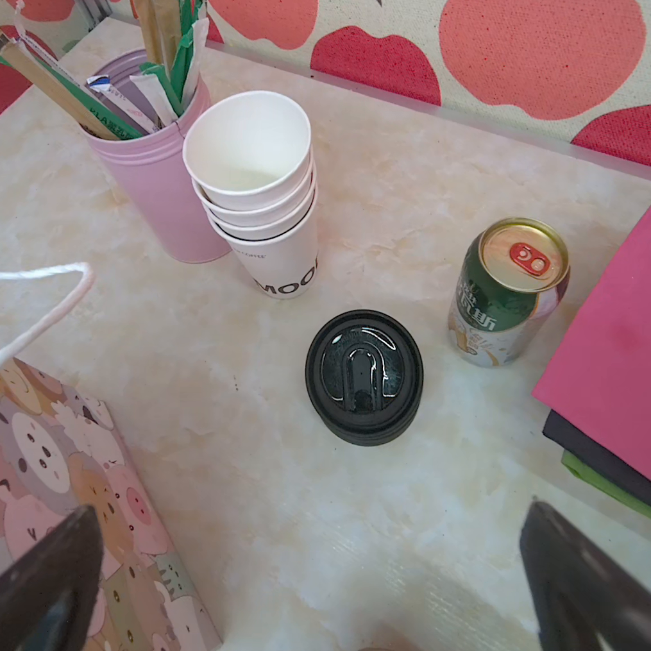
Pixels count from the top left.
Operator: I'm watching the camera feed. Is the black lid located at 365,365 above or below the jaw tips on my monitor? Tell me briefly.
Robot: In the picture, the black lid located at 365,365 is above the jaw tips.
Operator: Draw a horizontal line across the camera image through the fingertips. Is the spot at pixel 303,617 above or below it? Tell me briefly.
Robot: The spot at pixel 303,617 appears below the fingertips in the camera image.
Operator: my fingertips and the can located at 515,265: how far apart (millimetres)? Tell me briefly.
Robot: The can located at 515,265 is 231 millimetres away.
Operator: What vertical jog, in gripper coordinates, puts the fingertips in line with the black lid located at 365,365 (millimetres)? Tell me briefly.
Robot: The gripper should go 104 millimetres down.
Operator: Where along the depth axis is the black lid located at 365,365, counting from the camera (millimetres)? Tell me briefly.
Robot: The depth is 313 millimetres.
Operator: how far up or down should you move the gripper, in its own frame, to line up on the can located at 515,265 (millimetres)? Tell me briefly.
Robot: It's 28 millimetres down in the gripper's frame.
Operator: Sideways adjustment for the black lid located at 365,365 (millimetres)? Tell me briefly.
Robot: Should be 43 millimetres to the right.
